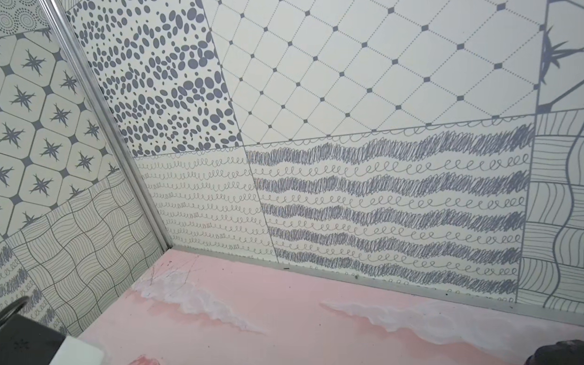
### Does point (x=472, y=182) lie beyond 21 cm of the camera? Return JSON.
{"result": true}

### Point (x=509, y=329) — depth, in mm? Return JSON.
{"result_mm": 488}

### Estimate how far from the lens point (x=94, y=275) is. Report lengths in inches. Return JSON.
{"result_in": 28.3}

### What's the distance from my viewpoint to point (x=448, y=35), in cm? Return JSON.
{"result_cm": 42.4}

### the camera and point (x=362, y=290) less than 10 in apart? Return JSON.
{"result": false}

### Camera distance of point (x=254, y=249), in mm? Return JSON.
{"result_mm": 753}

